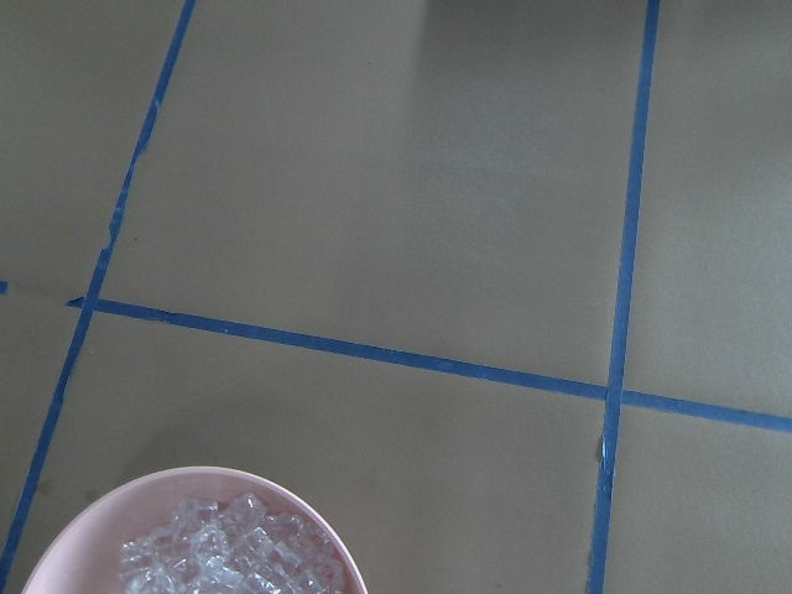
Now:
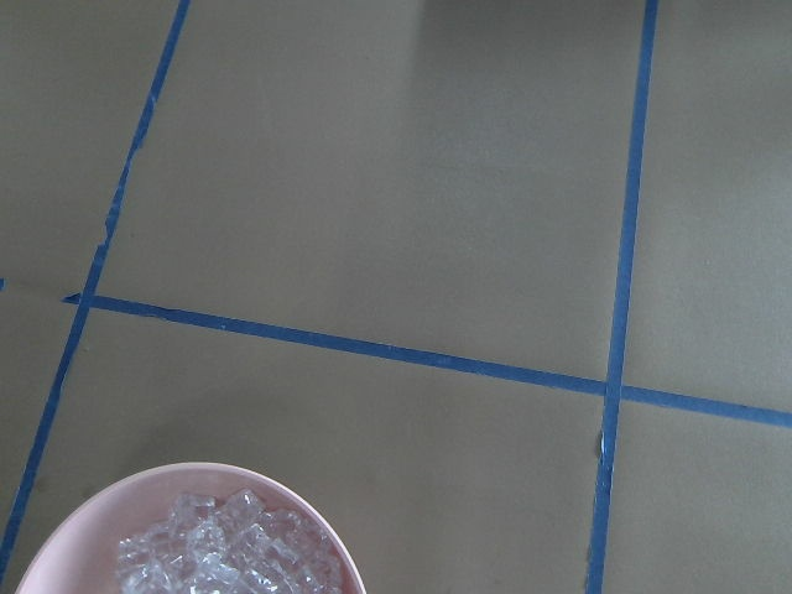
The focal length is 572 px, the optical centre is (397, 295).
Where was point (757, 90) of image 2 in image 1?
[758, 97]
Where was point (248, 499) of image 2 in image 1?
[251, 502]
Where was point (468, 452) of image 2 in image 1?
[470, 456]
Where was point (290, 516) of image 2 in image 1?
[292, 520]
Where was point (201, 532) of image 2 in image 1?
[204, 536]
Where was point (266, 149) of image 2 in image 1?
[269, 153]
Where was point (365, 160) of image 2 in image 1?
[368, 165]
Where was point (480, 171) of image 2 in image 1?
[482, 176]
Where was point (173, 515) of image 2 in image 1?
[177, 518]
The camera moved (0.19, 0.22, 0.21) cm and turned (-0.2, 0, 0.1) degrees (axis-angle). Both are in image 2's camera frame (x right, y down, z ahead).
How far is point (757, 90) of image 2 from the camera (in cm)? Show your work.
Match in image 1: (758, 97)
Lens distortion: small
Corrected for the turn = (758, 97) rotated by (0.2, 0, -0.1) degrees = (758, 94)
Parallax in y = 94 - 90 = 4 px, too small to triangulate
Depth by eye ~ 45.5 cm
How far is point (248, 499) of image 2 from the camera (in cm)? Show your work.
Match in image 1: (251, 502)
Lens distortion: small
Corrected for the turn = (251, 502) rotated by (0.2, 0, -0.1) degrees = (252, 500)
Parallax in x = 252 - 248 = 4 px, too small to triangulate
Depth by eye ~ 35.3 cm
